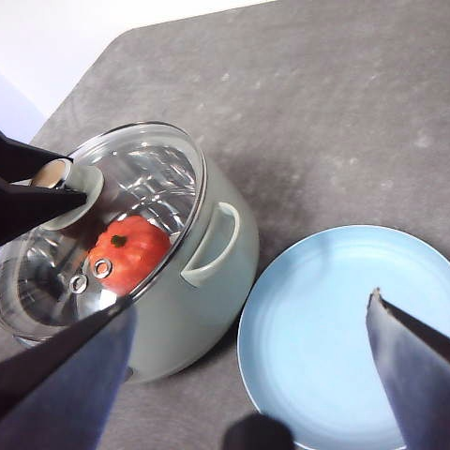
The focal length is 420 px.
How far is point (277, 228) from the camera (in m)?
0.473
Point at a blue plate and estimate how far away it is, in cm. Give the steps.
Pixel: (307, 370)
Edges: (284, 422), (423, 243)
Size in the image = √((423 − 284)² + (422 − 243)²) = 227 px
Real size ≈ 19.1 cm
Depth = focal length × real size ÷ size in the image = 420 × 19.1 ÷ 227 = 35.3 cm
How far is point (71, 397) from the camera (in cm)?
6.7
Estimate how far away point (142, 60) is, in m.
0.873
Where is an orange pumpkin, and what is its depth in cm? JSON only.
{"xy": [133, 246], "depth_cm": 40.0}
